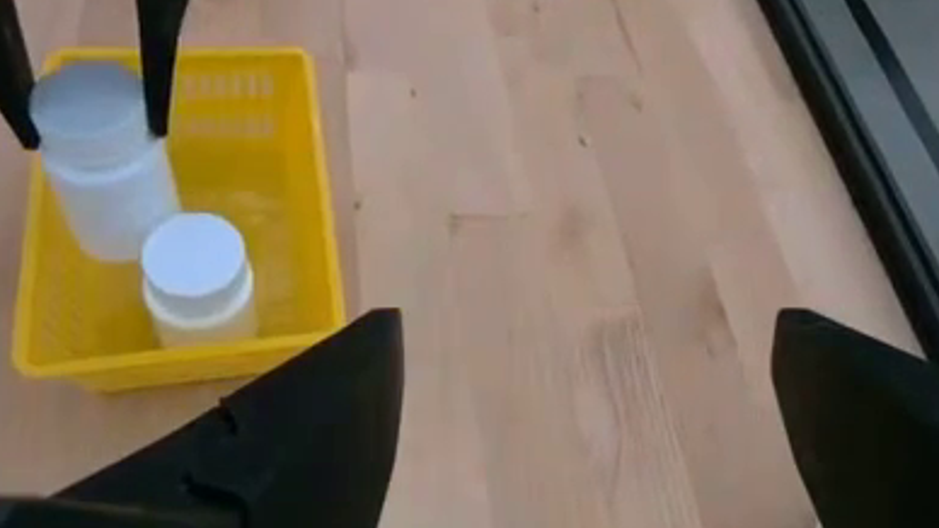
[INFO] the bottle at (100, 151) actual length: 3 inches.
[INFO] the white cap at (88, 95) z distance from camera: 10 inches.
